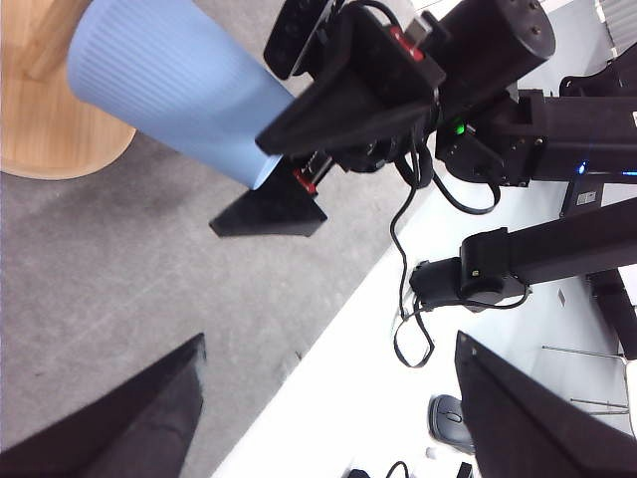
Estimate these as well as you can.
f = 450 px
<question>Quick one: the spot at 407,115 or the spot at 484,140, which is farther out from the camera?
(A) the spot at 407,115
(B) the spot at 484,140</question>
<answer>B</answer>
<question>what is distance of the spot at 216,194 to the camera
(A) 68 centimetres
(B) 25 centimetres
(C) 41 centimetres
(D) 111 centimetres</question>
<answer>C</answer>
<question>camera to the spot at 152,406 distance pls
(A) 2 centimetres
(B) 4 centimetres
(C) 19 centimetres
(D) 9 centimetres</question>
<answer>D</answer>
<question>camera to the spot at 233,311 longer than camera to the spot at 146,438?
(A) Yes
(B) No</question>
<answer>A</answer>
